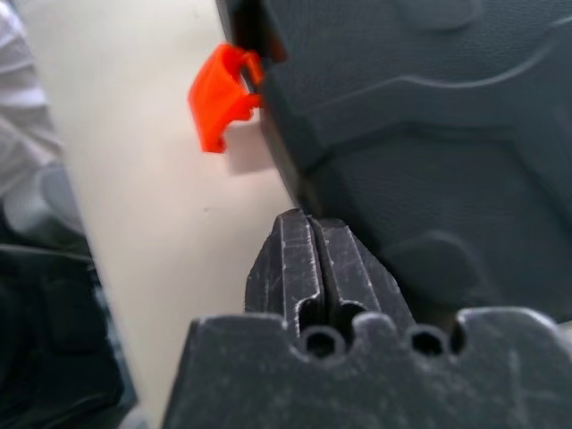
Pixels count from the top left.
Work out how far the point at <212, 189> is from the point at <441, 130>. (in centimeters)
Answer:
9.8 centimeters
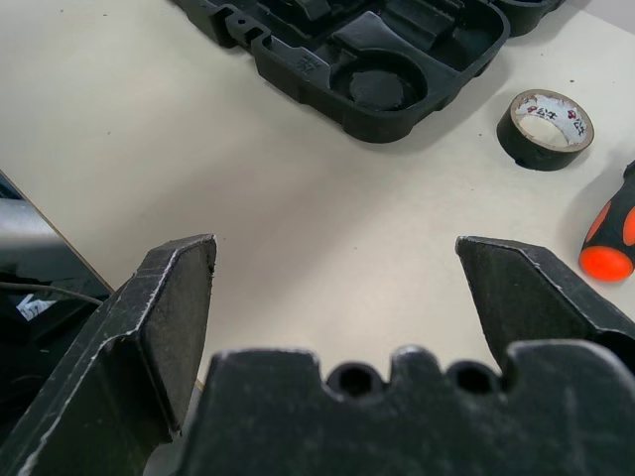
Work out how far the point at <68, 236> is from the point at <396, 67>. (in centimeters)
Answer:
24.3 centimeters
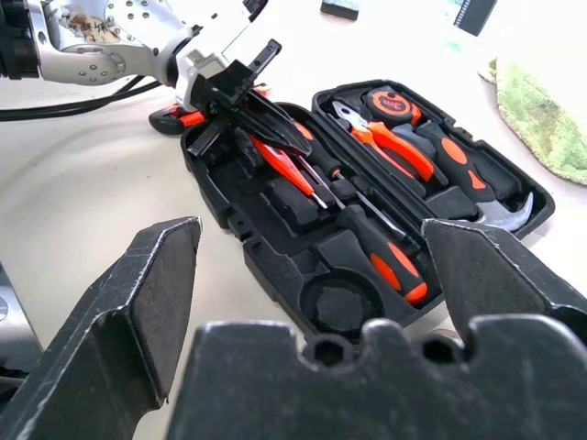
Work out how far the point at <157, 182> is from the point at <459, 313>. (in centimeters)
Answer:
27.0 centimeters
